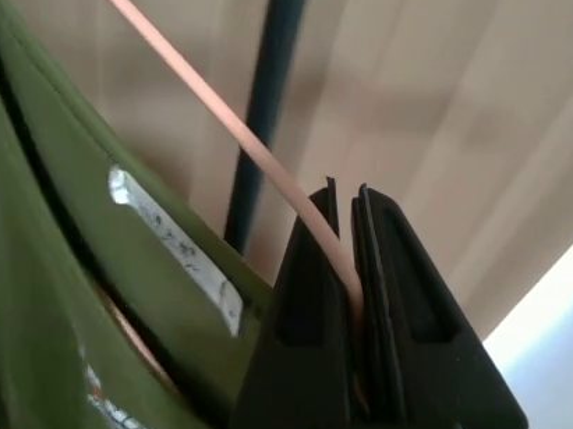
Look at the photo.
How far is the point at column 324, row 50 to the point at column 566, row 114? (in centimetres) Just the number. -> 40.0
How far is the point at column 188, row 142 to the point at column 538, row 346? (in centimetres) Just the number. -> 80.2
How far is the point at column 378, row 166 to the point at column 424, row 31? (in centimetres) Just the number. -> 22.6
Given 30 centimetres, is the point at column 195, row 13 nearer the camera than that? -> No
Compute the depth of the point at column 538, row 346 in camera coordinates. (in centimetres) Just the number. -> 90.0
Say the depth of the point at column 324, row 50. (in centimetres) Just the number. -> 56.0
